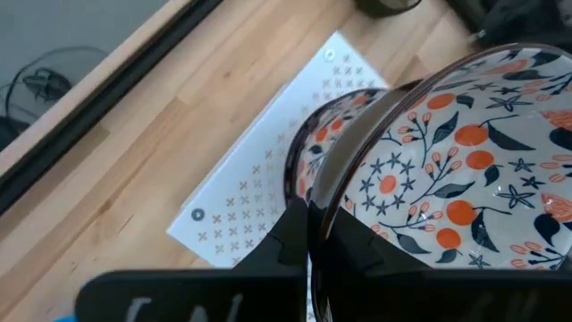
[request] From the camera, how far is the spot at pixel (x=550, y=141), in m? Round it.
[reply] Estimated at 0.13 m.
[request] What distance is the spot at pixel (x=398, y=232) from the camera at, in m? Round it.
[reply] I'd say 0.14 m.
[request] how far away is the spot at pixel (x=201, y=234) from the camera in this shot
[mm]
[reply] 216 mm from the camera.
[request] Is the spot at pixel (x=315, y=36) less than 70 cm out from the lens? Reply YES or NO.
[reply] YES.
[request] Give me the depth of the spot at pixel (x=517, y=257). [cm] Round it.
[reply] Roughly 14 cm from the viewpoint.
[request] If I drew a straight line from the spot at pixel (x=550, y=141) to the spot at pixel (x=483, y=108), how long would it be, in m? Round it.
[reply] approx 0.03 m
